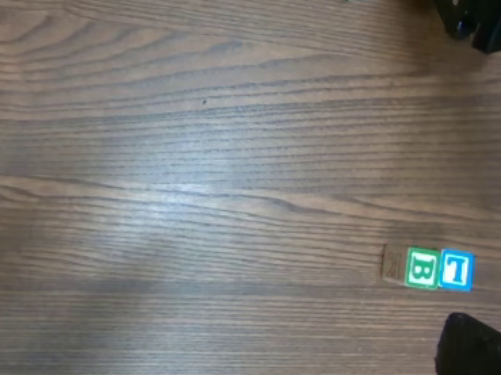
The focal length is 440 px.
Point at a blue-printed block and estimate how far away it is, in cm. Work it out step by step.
Pixel: (459, 261)
Opposite edges: (455, 290), (458, 251)
Apparent span = sqrt((458 - 455)^2 + (290 - 251)^2) = 39 px
True span ≈ 3.1 cm
Depth = focal length * true span / apparent span = 440 * 3.1 / 39 = 35.0 cm
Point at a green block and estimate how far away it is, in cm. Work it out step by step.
Pixel: (423, 259)
Opposite edges: (421, 288), (425, 249)
Apparent span = sqrt((425 - 421)^2 + (288 - 249)^2) = 39 px
True span ≈ 3.0 cm
Depth = focal length * true span / apparent span = 440 * 3.0 / 39 = 33.8 cm
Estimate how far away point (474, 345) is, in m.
0.077
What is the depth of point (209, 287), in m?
0.335
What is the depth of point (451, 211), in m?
0.386
